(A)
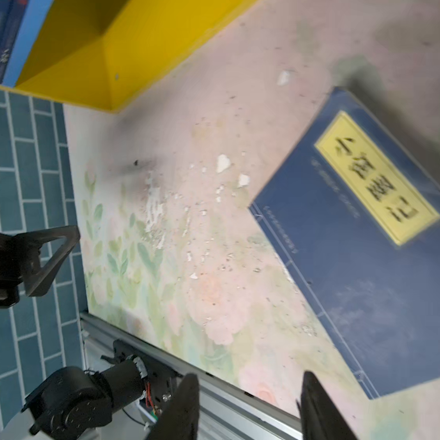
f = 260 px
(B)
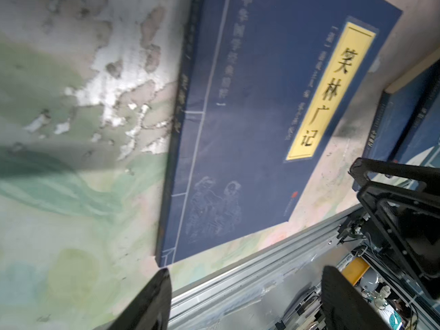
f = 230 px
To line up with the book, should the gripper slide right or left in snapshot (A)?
Left.
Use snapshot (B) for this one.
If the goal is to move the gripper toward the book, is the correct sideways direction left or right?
Right.
